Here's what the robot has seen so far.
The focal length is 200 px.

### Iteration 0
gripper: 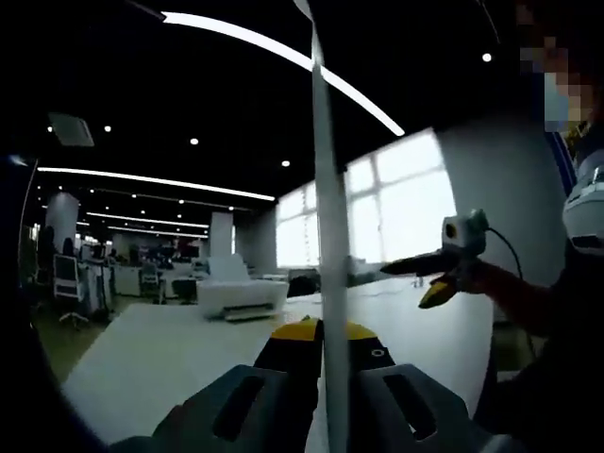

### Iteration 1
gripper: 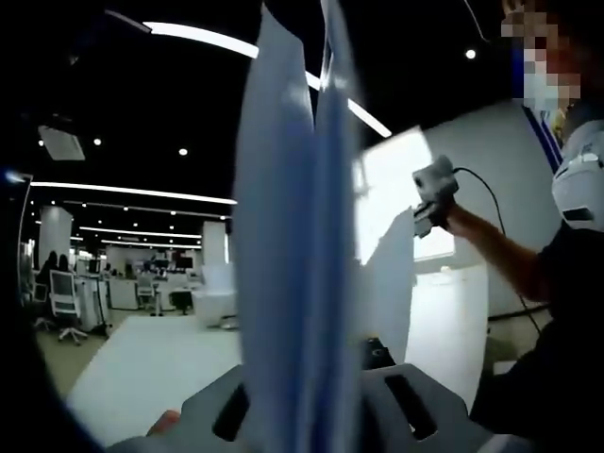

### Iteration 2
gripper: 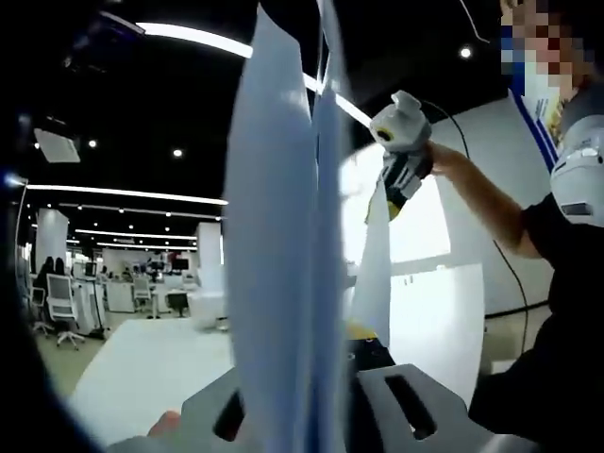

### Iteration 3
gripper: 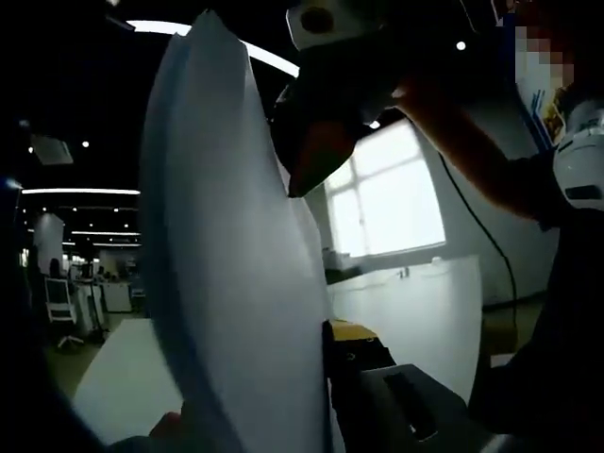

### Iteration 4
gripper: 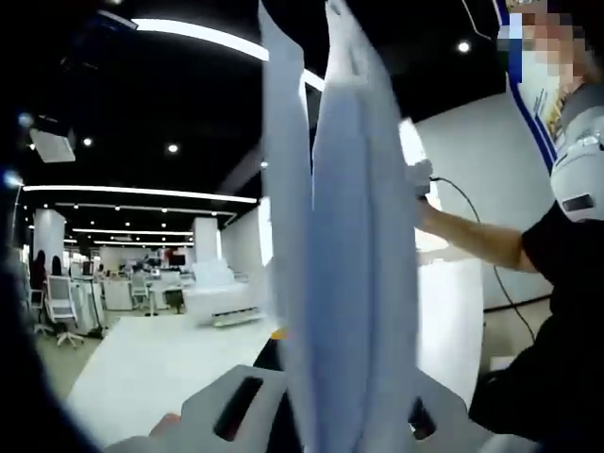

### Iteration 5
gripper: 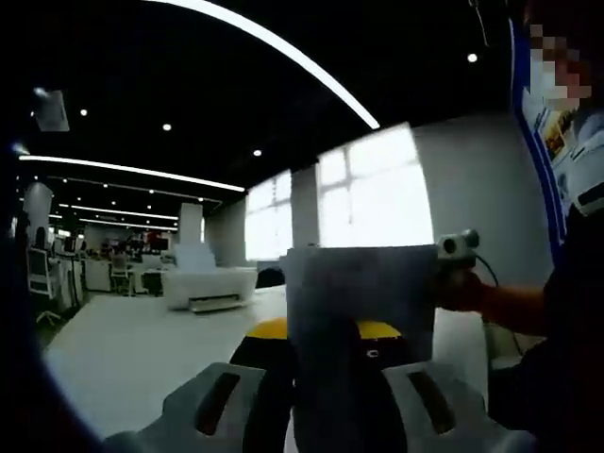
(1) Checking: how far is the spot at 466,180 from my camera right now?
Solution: 1.89m
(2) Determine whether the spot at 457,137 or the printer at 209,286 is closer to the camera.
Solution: The printer at 209,286
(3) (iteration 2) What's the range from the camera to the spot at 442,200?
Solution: 2.27m
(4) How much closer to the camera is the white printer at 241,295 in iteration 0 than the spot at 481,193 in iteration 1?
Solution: 1.09m
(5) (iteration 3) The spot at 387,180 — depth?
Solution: 2.81m
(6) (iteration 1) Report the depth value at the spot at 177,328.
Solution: 0.59m
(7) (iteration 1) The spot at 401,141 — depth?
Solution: 2.79m
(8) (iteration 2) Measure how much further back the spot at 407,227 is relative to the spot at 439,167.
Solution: 2.35m
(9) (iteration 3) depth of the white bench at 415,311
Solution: 0.59m
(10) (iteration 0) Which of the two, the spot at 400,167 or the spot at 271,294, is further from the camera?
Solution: The spot at 400,167
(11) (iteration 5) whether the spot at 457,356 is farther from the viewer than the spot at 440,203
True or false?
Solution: False
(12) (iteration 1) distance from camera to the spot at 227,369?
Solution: 0.34m
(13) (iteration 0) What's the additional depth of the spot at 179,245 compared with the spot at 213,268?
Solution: 3.93m
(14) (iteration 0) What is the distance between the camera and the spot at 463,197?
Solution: 2.04m
